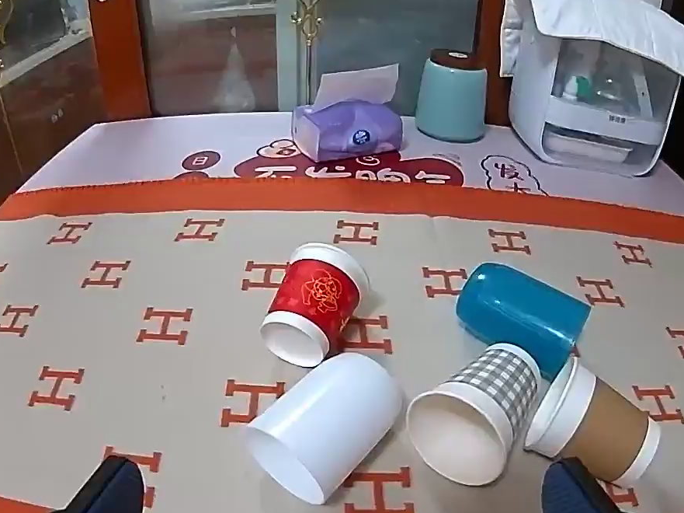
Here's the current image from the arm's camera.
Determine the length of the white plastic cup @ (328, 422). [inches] close to 4.0 inches
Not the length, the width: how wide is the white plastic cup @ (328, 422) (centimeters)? 6.3 centimeters or so.
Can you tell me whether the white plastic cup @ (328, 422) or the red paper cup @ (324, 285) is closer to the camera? The white plastic cup sits closer.
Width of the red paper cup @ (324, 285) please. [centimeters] That'd be about 5.6 centimeters.
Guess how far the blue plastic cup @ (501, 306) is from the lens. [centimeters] 36.0 centimeters or so.
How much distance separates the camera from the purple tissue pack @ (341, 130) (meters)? The camera is 0.605 meters from the purple tissue pack @ (341, 130).
